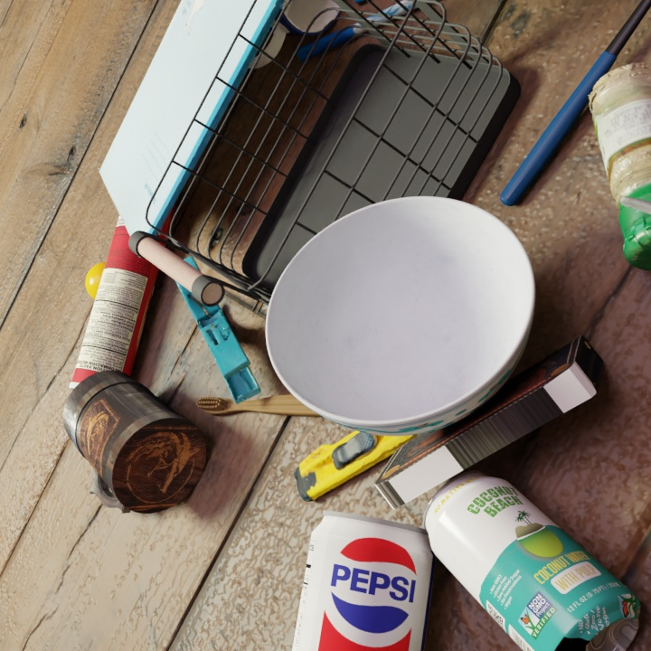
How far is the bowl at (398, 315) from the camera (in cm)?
46.8
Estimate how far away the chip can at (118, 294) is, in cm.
76.9
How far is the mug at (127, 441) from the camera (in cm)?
67.2
